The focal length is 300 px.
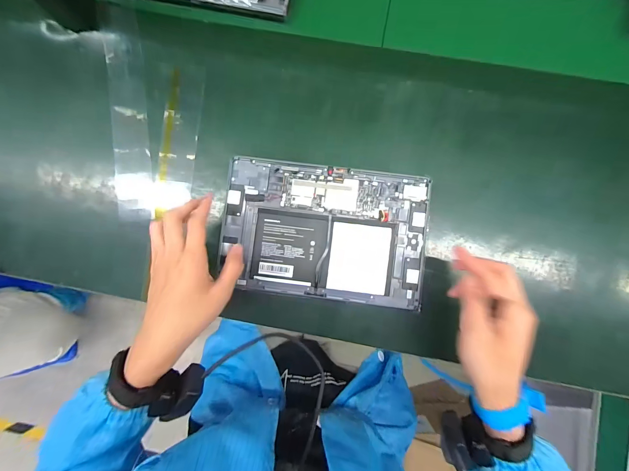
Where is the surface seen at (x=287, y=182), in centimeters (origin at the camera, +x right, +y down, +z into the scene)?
(-3.5, -6.8, 38.8)

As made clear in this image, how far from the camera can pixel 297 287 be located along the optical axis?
1.263ft

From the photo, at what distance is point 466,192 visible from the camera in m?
0.390

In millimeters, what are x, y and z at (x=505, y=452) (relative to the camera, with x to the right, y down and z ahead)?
(184, 209, 291)

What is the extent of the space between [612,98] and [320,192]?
38.0 centimetres

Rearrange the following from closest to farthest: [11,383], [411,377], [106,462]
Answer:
[106,462] < [411,377] < [11,383]

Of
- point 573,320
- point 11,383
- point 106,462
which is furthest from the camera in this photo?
point 11,383

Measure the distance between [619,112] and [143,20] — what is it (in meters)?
0.627

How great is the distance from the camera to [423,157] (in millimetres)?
398

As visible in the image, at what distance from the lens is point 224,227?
0.390 m

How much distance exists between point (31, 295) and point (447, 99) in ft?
3.141

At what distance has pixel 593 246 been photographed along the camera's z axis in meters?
0.388

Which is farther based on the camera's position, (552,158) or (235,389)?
(235,389)

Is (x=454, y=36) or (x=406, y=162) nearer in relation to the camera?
(x=406, y=162)

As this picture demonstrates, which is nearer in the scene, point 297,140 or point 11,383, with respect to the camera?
point 297,140

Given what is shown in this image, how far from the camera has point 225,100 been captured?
0.410 metres

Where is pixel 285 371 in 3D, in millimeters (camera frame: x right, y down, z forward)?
(-49, 231, 514)

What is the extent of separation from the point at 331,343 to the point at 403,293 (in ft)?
0.792

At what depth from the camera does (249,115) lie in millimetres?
409

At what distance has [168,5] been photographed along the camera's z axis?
410mm

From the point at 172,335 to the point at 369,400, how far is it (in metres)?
0.338

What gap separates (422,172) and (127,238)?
0.411m

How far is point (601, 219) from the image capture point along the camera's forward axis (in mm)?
390
